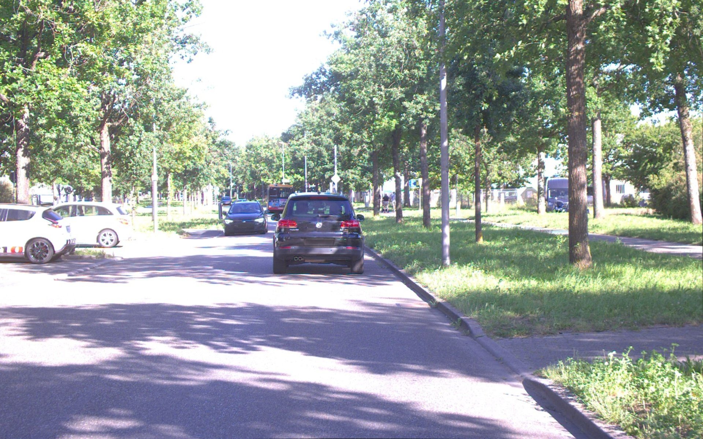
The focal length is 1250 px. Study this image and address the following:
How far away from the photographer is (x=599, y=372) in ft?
32.0

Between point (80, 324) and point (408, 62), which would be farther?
point (408, 62)

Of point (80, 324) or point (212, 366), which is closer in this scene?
point (212, 366)

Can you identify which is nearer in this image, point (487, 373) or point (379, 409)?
point (379, 409)

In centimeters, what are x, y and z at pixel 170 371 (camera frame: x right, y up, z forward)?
(-155, -134, 1085)

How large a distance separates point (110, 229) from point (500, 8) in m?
21.6

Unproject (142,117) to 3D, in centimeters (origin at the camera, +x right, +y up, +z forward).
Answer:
(-802, 377, 4864)

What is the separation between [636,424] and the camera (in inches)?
302

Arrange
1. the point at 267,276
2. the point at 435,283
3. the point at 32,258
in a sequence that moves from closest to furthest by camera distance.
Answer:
the point at 435,283, the point at 267,276, the point at 32,258

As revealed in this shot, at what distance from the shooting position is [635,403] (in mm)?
8250

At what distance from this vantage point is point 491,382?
10.3 metres

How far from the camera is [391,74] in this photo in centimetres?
4533

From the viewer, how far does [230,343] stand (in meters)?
13.0

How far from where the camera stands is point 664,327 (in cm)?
1336

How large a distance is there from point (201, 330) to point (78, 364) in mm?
2873

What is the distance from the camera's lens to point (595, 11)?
20.2m

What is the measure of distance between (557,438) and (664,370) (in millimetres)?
1437

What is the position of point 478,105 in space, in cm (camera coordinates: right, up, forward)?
(320, 269, 3105)

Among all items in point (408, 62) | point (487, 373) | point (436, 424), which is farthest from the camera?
point (408, 62)

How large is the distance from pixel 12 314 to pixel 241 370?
6905 millimetres

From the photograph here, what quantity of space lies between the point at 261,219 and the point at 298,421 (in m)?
45.6

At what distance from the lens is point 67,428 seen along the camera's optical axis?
8298mm

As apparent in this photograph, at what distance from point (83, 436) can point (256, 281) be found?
1408cm
